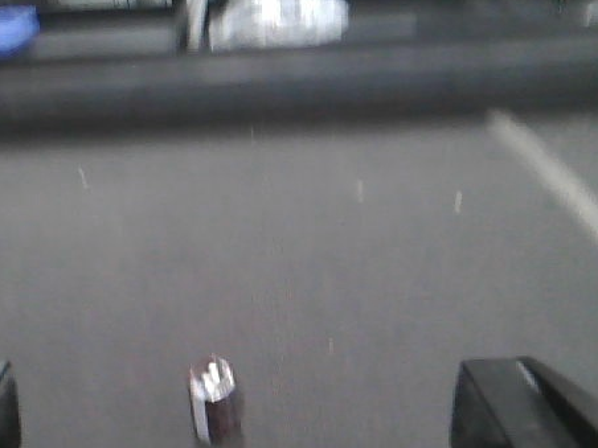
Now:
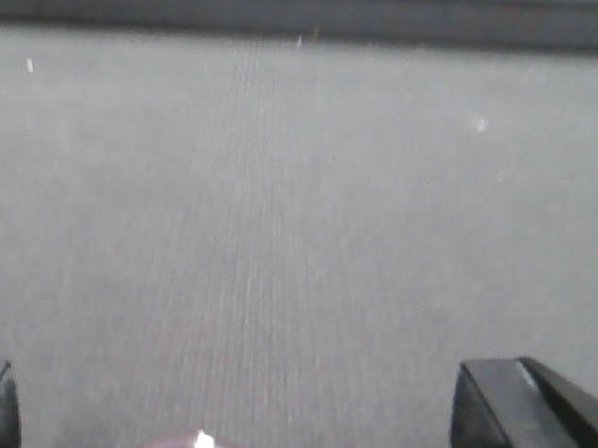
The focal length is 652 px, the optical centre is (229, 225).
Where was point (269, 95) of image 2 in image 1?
[230, 181]
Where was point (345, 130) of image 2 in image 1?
[273, 202]
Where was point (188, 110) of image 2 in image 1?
[183, 198]
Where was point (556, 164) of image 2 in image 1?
[386, 214]
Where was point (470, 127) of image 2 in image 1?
[345, 192]
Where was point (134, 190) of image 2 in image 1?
[159, 255]
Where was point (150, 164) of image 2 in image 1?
[165, 238]
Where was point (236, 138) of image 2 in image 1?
[211, 215]
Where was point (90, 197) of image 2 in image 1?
[137, 262]
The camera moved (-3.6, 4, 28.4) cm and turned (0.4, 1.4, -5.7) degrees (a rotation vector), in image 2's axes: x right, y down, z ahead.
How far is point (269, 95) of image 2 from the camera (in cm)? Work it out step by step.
Same point in image 1: (230, 181)
Lens distortion: small
Without the rotation = (230, 181) rotated by (-0.4, -1.4, 5.7) degrees = (218, 185)
Disparity in y = 185 - 95 = 90 px
Pixels from centre = 185 - 225 = -40 px
Depth = (focal length × move down - pixels from centre × move ahead) / disparity = (652 × 4 - (-40) × 28.4) / 90 = (2608 - (-1136)) / 90 = 3744 / 90 = 41.6 cm
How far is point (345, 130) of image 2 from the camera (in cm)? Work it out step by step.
Same point in image 1: (273, 202)
Lens distortion: small
Without the rotation = (273, 202) rotated by (-0.4, -1.4, 5.7) degrees = (259, 210)
Disparity in x = 259 - 345 = -86 px
Pixels from centre = 259 - 229 = 30 px
Depth = (focal length × move right - pixels from centre × move ahead) / disparity = (652 × (-3.6) - 30 × 28.4) / (-86) = (-2347.2 - 852) / (-86) = -3199.2 / (-86) = 37.2 cm
